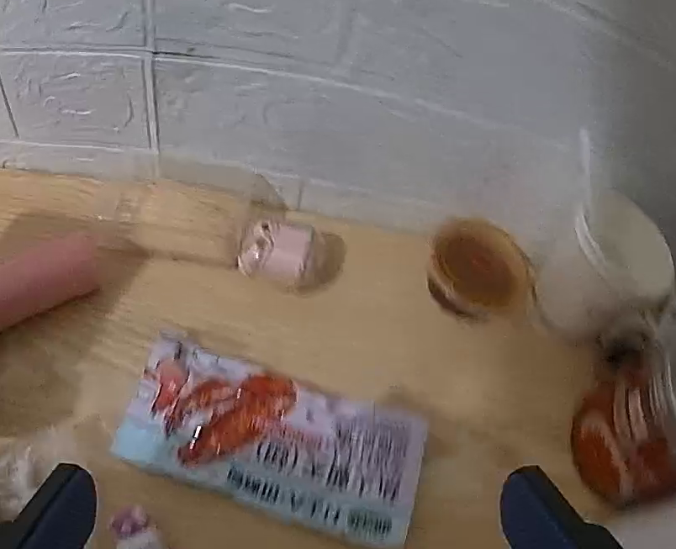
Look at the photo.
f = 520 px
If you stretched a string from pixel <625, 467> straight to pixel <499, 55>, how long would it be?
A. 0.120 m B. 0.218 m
B
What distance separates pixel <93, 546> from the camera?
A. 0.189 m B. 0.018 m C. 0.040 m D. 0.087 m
A
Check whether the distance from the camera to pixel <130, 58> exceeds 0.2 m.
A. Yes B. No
A
